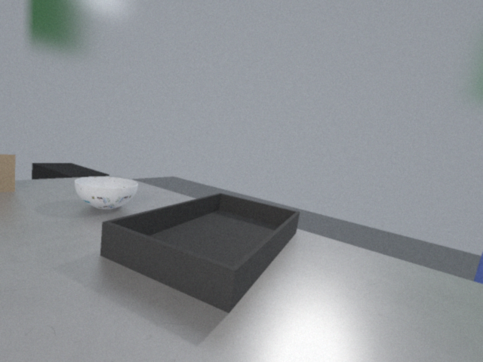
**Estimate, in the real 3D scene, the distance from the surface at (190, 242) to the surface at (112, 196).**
around 19.8 centimetres

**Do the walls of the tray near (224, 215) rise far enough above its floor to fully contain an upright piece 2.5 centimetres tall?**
yes

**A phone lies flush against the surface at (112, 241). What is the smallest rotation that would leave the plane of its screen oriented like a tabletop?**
around 90°

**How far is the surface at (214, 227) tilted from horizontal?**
around 0°

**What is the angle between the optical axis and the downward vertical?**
around 81°

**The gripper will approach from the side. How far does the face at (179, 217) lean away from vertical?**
around 0°

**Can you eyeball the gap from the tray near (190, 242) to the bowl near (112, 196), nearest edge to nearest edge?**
around 11.8 centimetres

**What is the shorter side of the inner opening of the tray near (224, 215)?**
around 17.9 centimetres

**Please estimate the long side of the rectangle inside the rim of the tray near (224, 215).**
around 29.5 centimetres

